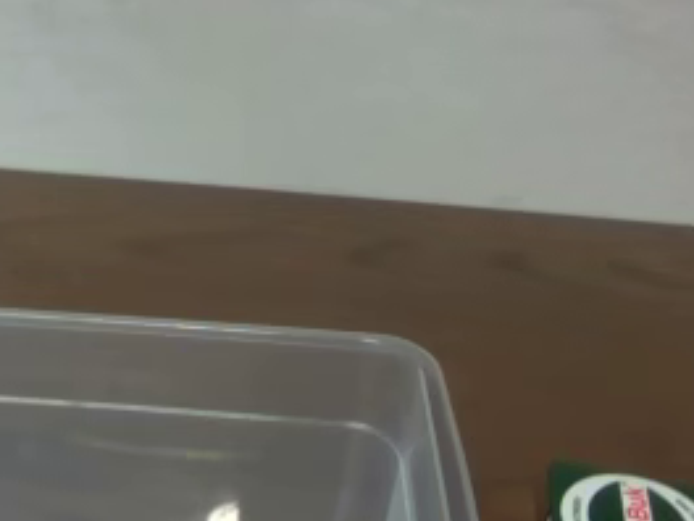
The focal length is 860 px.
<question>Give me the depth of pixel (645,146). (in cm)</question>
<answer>57.7 cm</answer>
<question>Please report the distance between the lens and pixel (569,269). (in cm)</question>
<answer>53.6 cm</answer>
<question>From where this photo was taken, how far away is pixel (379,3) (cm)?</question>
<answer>54.5 cm</answer>
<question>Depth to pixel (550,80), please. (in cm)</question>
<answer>56.1 cm</answer>
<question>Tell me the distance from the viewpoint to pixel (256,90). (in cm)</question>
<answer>57.4 cm</answer>
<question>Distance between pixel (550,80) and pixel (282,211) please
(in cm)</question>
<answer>19.0 cm</answer>
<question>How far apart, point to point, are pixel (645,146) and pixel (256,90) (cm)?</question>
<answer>25.5 cm</answer>
